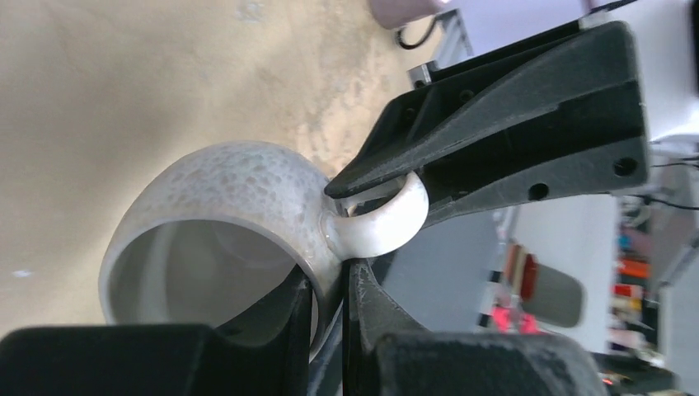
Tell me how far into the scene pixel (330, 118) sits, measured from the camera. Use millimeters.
421 millimeters
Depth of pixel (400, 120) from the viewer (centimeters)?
17.6 centimeters
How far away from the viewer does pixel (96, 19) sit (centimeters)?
23.6 centimeters
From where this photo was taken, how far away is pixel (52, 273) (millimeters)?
224 millimeters
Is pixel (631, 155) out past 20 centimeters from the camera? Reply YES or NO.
NO
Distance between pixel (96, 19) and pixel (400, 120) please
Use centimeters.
22.1 centimeters
